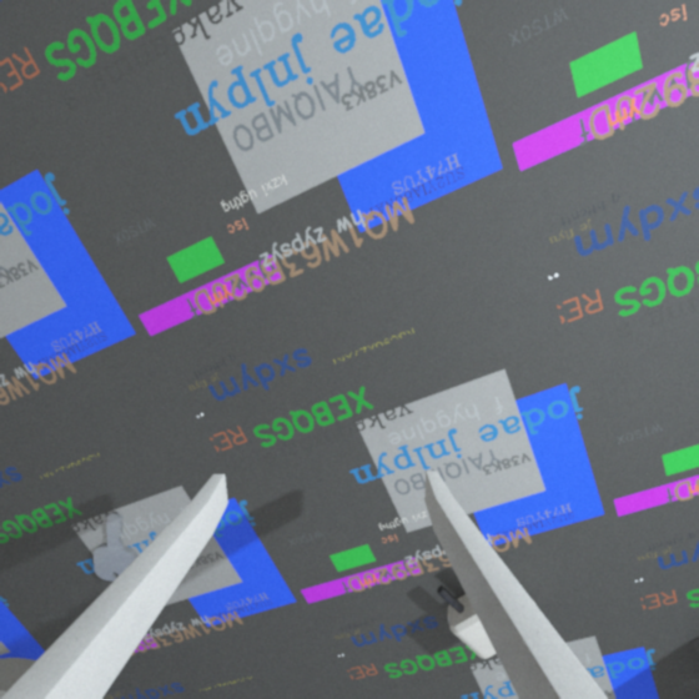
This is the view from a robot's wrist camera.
- What's the depth to the key at (x=112, y=551)?
- ~20.1 cm
- When you look at this photo, can you tell me which of the two, point (x=275, y=125) or point (x=297, y=599), is positioned farther away from the camera that took it?
- point (x=297, y=599)
- Less than 10 cm between the lens and point (x=365, y=542)? Answer yes or no.
- no
- If I'm looking through this camera, how far away is point (x=328, y=48)?
- ~13.2 cm
- What's the camera's distance to point (x=230, y=665)?
- ~22.5 cm
- Could you check which is nearer to the camera, point (x=149, y=87) or point (x=202, y=459)?
- point (x=149, y=87)
- How much distance lies between the key at (x=112, y=551) and point (x=202, y=459), point to point?
- ~7.7 cm
